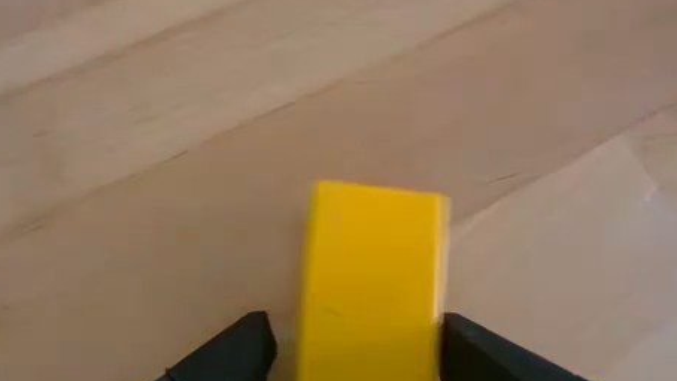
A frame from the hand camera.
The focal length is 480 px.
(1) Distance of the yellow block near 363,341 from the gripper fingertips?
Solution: 1.5 cm
